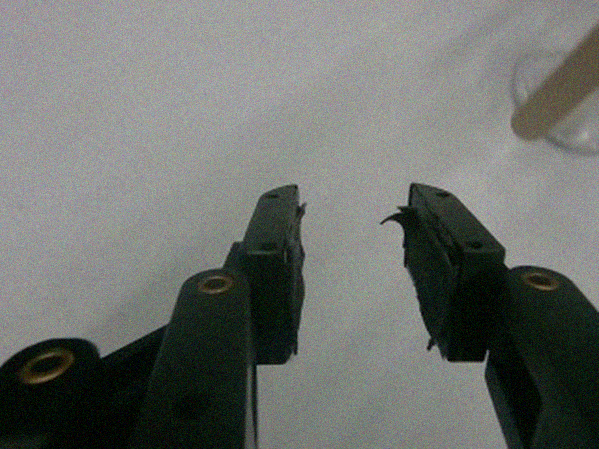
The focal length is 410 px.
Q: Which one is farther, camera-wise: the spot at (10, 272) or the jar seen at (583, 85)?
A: The spot at (10, 272) is farther.
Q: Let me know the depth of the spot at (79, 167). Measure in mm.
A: Looks like 185 millimeters.
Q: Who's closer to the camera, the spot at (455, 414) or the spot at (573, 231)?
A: It's the spot at (455, 414).
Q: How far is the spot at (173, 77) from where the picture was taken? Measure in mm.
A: Close to 207 millimeters.
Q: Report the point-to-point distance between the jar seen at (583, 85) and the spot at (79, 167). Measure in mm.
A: Around 206 millimeters, point to point.
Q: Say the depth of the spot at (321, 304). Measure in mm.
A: It's 171 millimeters away.
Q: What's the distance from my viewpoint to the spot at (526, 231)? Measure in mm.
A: Roughly 193 millimeters.
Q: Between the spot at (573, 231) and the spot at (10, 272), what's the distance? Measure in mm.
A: Around 253 millimeters.
